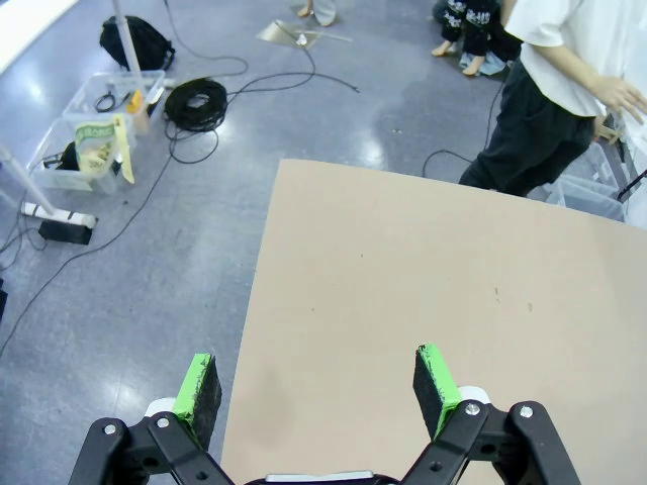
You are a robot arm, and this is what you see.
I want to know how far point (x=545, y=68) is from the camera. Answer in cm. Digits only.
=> 72.7
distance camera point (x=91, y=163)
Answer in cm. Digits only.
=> 140.2
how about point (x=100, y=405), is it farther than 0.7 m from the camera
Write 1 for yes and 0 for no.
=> 1
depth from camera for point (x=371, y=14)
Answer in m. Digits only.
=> 2.391
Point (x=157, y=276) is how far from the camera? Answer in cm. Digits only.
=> 134.1
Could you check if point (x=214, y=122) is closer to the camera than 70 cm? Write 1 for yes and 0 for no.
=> 0
